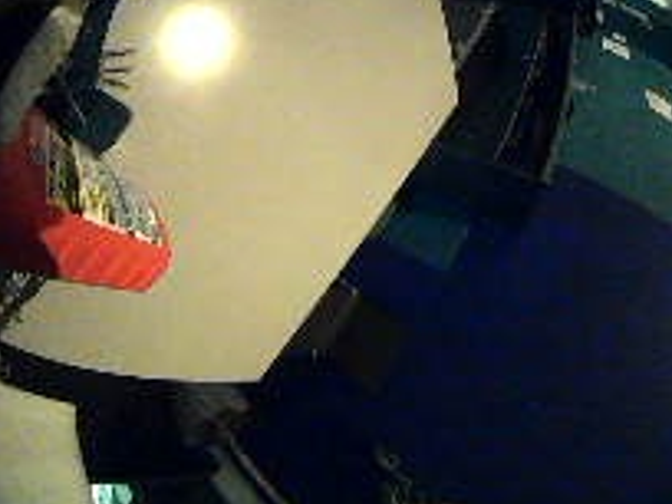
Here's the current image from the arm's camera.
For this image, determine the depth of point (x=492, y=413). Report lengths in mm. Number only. 1011
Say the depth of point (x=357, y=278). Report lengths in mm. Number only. 1563
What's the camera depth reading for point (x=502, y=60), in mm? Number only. 1285
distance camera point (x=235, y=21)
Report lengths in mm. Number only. 165
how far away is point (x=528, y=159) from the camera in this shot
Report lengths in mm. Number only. 953
